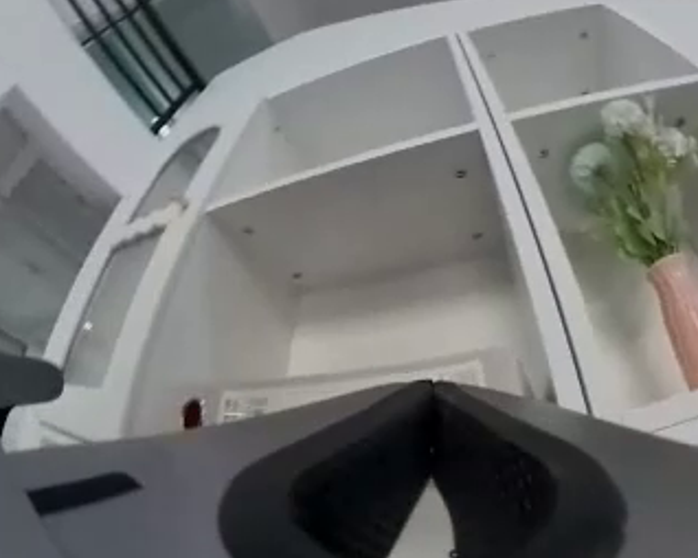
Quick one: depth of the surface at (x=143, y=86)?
approx. 94.7in
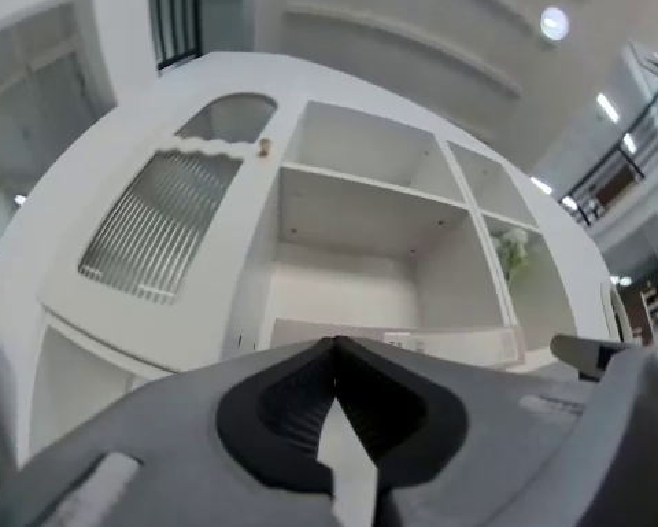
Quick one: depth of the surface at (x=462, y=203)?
approx. 15.7in
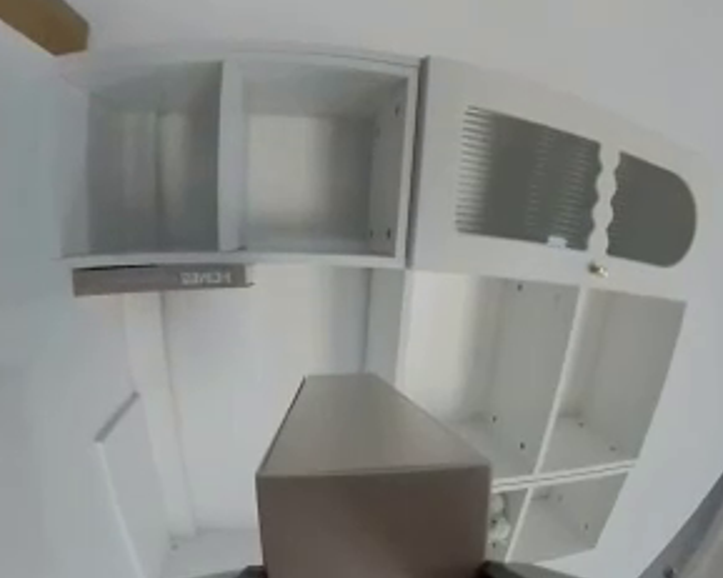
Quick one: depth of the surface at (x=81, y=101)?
approx. 20.3in
